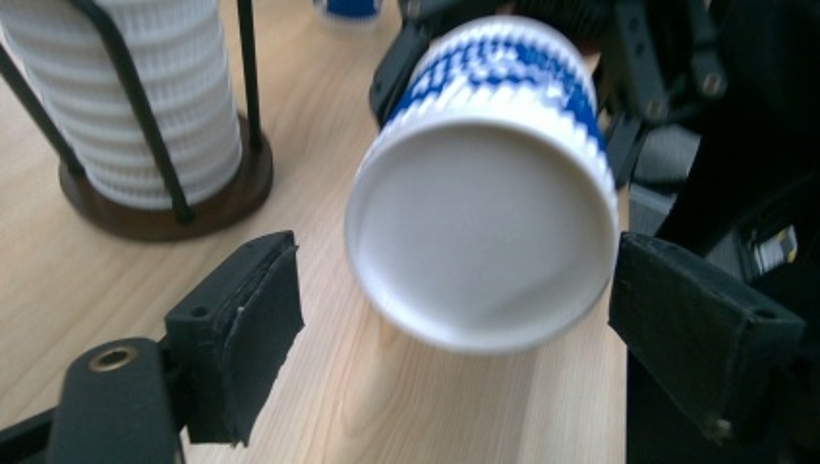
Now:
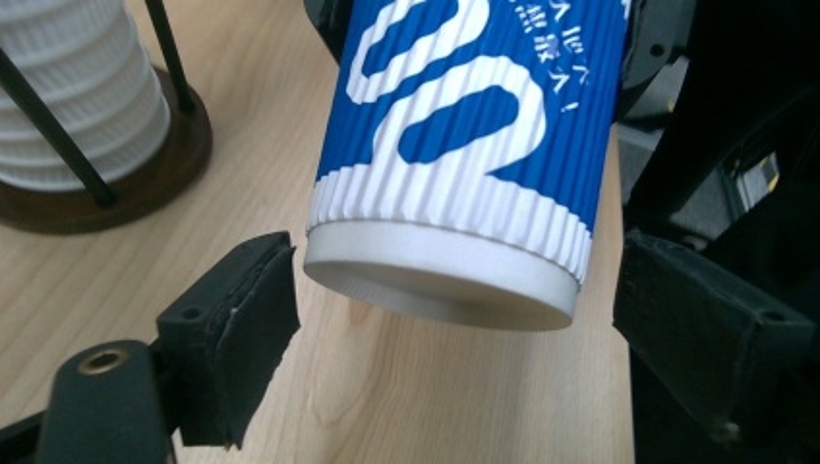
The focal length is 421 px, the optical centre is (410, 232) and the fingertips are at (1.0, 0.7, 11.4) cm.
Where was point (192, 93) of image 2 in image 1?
[261, 133]
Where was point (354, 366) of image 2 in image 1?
[379, 384]
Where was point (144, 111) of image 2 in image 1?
[226, 147]
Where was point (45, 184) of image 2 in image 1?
[140, 201]
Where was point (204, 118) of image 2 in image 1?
[268, 155]
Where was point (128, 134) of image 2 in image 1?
[211, 165]
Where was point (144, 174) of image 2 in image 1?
[217, 200]
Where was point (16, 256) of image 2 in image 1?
[107, 258]
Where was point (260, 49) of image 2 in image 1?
[319, 98]
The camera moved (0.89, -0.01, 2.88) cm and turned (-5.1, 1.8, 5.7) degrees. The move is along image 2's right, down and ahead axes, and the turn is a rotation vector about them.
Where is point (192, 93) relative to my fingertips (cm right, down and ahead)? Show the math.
In image 1: (261, 133)
Lens distortion: small
Without the rotation = (261, 133) rotated by (5.1, -1.8, -5.7) degrees = (231, 108)
Parallax in x = 231 - 192 = 39 px
Pixels from centre = 231 - 410 = -179 px
Depth = (focal length · move right - pixels from centre · move ahead) / parallax = (421 · 0.89 - (-179) · 2.88) / 39 = (374.69 - (-515.52)) / 39 = 890.21 / 39 = 22.8 cm
Right of the camera = (x - centre x) · depth / focal length = (192 - 410) · 22.8 / 421 = -11.8 cm
Down from the camera = (y - centre y) · depth / focal length = (93 - 232) · 22.8 / 421 = -7.5 cm
From the fingertips = (right, down, depth) - fingertips = (-11.8, -7.5, 22.8) - (1.0, 0.7, 11.4) = (-12.8, -8.2, 11.4) cm
Between the fingers? no
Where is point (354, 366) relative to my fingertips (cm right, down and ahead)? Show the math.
In image 1: (379, 384)
Lens distortion: small
Without the rotation = (379, 384) rotated by (5.1, -1.8, -5.7) degrees = (380, 346)
Parallax in x = 380 - 354 = 26 px
Pixels from centre = 380 - 410 = -30 px
Depth = (focal length · move right - pixels from centre · move ahead) / parallax = (421 · 0.89 - (-30) · 2.88) / 26 = (374.69 - (-86.4)) / 26 = 461.09 / 26 = 17.7 cm
Right of the camera = (x - centre x) · depth / focal length = (354 - 410) · 17.7 / 421 = -2.4 cm
Down from the camera = (y - centre y) · depth / focal length = (366 - 232) · 17.7 / 421 = 5.6 cm
From the fingertips = (right, down, depth) - fingertips = (-2.4, 5.6, 17.7) - (1.0, 0.7, 11.4) = (-3.4, 4.9, 6.3) cm
Between the fingers? no
